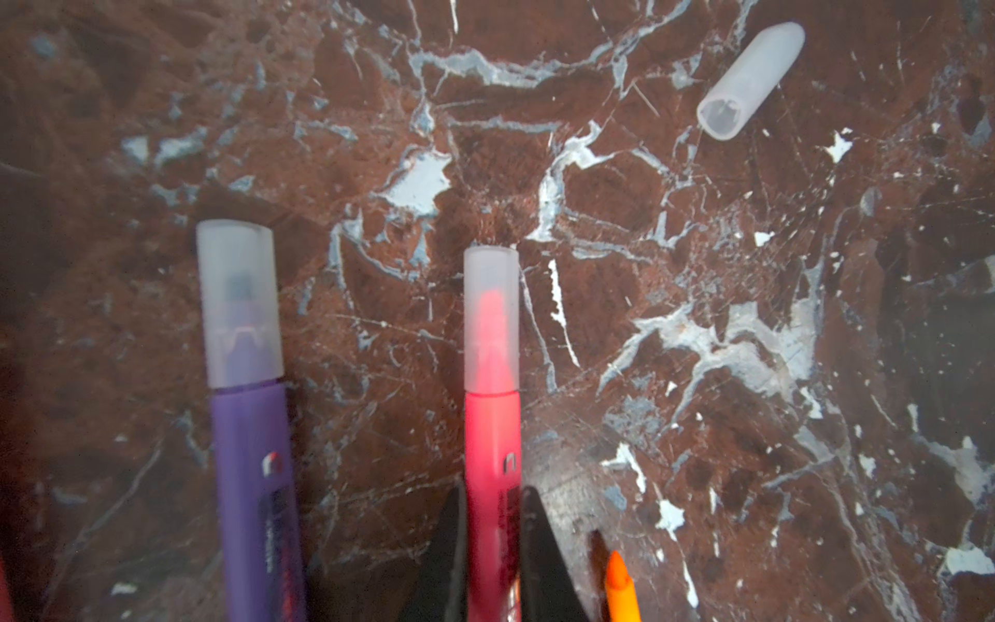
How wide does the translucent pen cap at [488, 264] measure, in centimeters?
1.4cm
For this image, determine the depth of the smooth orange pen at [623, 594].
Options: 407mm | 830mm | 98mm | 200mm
98mm
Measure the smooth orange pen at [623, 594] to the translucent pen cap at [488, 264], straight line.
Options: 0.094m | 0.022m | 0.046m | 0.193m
0.094m
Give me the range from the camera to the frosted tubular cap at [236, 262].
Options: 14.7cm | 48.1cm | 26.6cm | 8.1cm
8.1cm
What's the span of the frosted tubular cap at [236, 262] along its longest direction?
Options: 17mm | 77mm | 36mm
36mm
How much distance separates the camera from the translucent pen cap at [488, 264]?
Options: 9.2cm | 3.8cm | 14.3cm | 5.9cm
9.2cm
